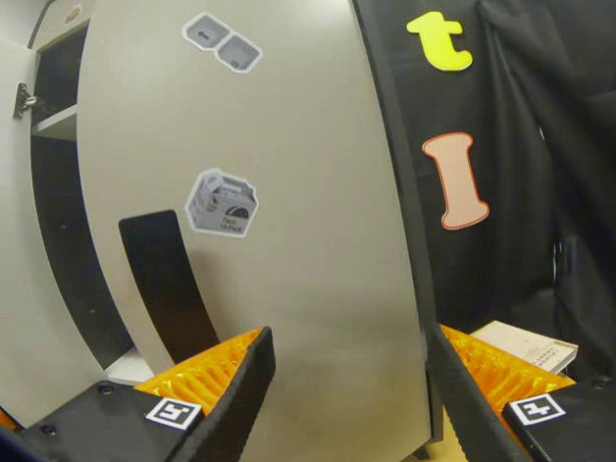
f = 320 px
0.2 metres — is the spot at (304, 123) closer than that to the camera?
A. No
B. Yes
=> A
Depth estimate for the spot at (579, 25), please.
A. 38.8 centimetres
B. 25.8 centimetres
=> A
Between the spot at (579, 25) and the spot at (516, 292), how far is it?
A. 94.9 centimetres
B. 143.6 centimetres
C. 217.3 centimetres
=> A
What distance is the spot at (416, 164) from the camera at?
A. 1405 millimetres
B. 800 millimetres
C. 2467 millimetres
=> B
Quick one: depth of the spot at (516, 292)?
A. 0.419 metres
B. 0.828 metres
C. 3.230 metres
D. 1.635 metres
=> B
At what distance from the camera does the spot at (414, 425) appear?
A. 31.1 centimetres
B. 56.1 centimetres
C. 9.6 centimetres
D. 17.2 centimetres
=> A
